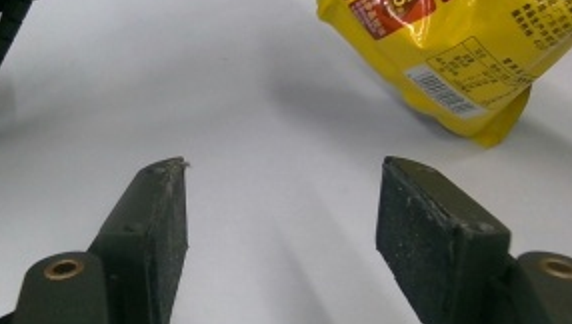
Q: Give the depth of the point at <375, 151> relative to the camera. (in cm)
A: 20.4 centimeters
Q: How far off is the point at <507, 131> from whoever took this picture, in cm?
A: 19.8 centimeters
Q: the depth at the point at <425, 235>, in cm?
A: 8.5 centimeters
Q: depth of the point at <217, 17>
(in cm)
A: 30.2 centimeters
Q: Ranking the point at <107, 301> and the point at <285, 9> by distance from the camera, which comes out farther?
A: the point at <285, 9>
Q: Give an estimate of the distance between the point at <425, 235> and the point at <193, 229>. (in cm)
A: 12.4 centimeters
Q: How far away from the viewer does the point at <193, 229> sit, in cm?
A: 18.8 centimeters
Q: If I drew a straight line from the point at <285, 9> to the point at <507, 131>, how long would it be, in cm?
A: 16.4 centimeters
